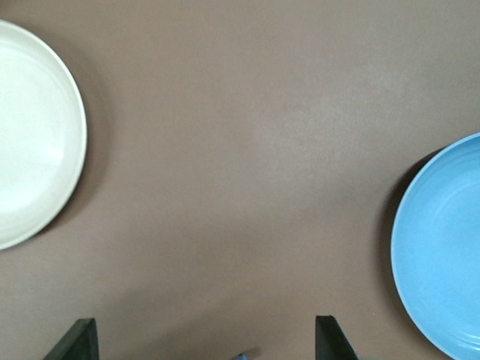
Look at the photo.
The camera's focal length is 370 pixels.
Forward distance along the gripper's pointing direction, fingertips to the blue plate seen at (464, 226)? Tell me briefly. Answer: Roughly 14.9 centimetres.
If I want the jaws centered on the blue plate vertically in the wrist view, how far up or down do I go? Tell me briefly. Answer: Just 0.9 centimetres up.
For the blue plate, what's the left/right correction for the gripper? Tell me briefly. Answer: 21.0 centimetres right to line up with the blue plate.
